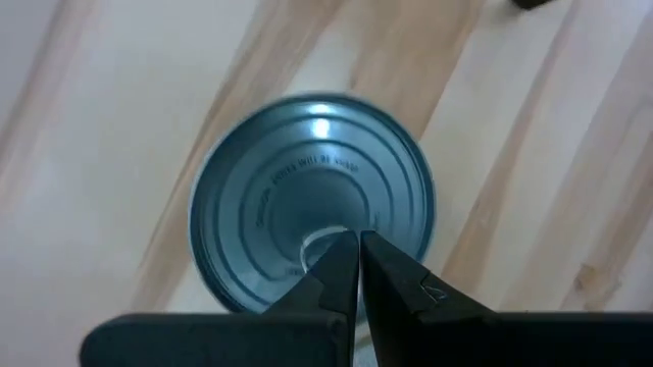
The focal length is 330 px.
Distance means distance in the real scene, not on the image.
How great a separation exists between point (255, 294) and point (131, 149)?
7.0 cm

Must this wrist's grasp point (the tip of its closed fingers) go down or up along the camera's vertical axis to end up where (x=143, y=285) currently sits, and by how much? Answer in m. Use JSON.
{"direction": "down", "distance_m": 0.020}

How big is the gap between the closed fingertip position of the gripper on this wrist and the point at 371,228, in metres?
0.016

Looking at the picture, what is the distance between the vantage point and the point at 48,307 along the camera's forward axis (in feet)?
0.400

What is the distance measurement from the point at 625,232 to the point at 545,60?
0.123 meters

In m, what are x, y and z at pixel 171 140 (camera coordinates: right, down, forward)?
(-0.059, -0.017, 0.124)

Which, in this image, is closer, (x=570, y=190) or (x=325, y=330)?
(x=325, y=330)

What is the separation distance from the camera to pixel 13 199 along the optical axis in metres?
0.113

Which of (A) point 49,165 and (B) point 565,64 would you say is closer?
(A) point 49,165

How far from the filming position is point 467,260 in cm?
17.0

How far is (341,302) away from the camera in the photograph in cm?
6.1

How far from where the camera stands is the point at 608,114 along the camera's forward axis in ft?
0.591

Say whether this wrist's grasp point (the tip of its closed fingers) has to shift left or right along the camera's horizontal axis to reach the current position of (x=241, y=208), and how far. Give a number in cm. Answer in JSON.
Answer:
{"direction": "left", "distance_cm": 4.1}

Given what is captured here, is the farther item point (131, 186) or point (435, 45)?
point (435, 45)

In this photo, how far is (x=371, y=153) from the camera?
12.1 cm

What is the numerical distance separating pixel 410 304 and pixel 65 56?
13.3 cm

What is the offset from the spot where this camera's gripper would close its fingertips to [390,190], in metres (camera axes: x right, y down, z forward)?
(0.013, -0.018, 0.015)

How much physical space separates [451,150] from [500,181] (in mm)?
35

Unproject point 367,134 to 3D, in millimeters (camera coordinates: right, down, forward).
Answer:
(14, -19, 120)

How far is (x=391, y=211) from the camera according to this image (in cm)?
12.6

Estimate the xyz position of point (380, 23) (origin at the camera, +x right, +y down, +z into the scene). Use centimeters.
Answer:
(2.1, -6.8, 13.8)

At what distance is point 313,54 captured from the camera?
0.133 m

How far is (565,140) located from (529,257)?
2.61 inches

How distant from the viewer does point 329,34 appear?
0.436ft

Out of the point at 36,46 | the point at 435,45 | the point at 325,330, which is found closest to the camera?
the point at 325,330

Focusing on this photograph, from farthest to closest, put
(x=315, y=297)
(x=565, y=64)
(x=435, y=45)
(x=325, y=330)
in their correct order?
(x=565, y=64) → (x=435, y=45) → (x=315, y=297) → (x=325, y=330)

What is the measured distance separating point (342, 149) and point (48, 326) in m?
0.129
